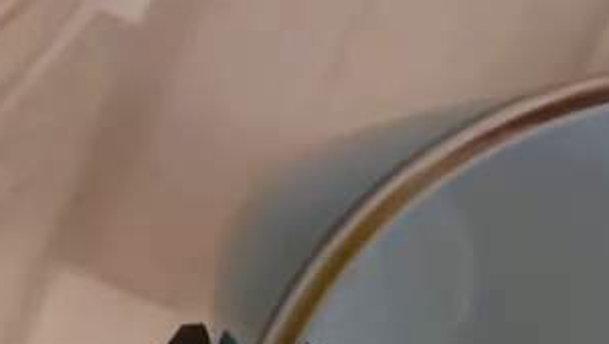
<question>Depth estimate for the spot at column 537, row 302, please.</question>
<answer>14.6cm</answer>
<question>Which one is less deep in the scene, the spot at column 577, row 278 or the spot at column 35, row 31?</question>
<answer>the spot at column 577, row 278</answer>
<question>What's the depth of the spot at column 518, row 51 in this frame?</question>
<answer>23.5cm</answer>
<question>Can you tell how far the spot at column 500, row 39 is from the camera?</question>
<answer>23.3cm</answer>
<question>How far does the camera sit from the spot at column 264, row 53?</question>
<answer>21.2cm</answer>
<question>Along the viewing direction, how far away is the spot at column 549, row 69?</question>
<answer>23.8cm</answer>
